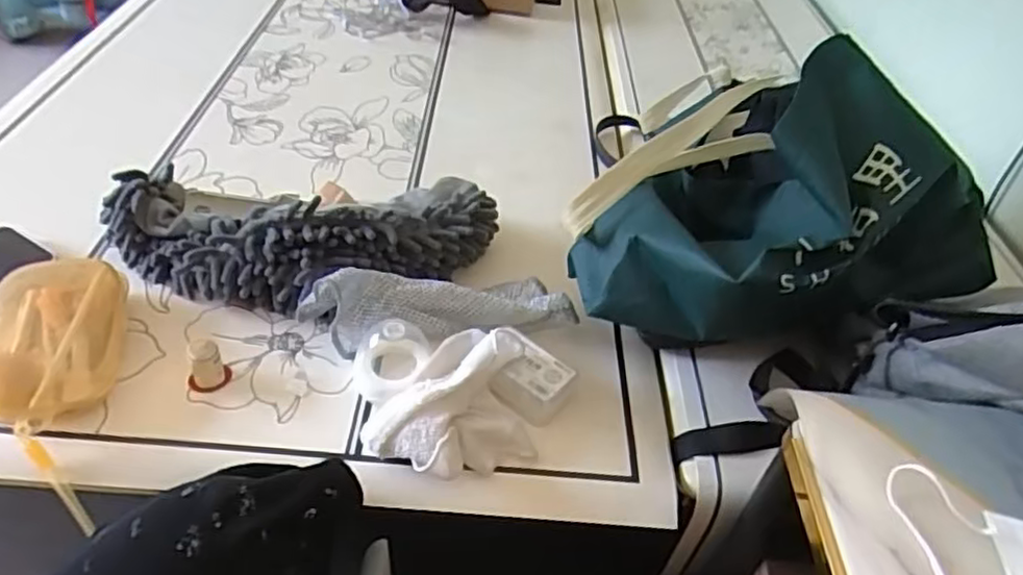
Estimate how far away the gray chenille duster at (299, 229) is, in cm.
59.5
